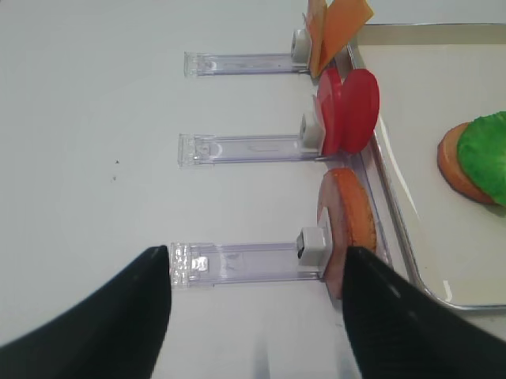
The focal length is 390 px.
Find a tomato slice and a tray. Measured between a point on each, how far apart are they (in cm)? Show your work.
Tomato slice: at (360, 91), depth ≈ 34.9 cm
Tray: at (439, 74), depth ≈ 48.1 cm
Offset in the image plane ≈ 14.1 cm
Depth offset = 48.1 - 34.9 = 13.2 cm
Total distance = √(offset in the image plane² + depth offset²) = √(14.1² + 13.2²) = 19.3 cm
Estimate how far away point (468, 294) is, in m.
0.324
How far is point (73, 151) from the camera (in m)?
0.401
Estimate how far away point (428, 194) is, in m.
0.380
